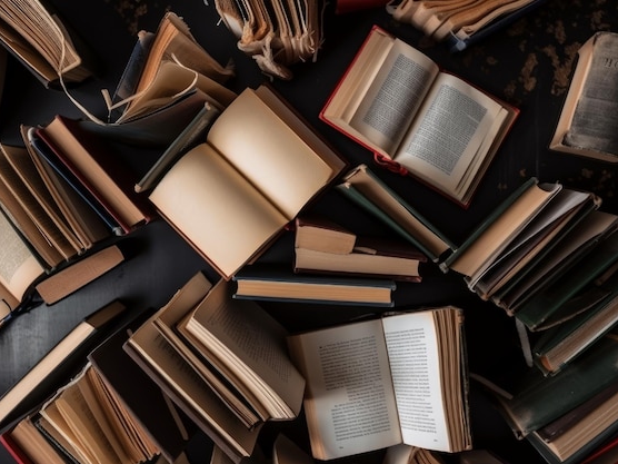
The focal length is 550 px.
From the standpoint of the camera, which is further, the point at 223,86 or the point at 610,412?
the point at 223,86

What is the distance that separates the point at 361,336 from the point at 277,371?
23 centimetres

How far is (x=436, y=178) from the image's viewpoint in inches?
47.6

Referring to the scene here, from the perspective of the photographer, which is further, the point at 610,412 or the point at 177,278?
the point at 177,278

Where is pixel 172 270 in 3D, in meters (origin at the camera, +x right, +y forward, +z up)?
(-0.33, 1.31, -0.09)

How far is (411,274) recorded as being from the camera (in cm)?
118

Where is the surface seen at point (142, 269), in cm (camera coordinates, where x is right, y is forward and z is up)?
(-40, 131, -9)

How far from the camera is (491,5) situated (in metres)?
1.13

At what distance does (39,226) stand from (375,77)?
78 cm

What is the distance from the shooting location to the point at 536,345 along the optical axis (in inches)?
46.5

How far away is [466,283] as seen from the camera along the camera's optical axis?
1229 millimetres

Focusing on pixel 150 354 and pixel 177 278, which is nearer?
pixel 150 354

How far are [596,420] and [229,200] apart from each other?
0.84m

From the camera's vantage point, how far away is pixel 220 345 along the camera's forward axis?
40.1 inches

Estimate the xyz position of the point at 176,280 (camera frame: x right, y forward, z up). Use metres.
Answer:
(-0.32, 1.31, -0.12)

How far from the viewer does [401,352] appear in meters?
1.20

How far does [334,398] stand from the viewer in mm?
1219

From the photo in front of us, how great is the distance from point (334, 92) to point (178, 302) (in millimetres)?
554

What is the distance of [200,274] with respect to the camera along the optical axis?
49.5 inches

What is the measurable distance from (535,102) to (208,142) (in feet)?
2.44

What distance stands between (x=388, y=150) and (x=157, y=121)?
492 mm
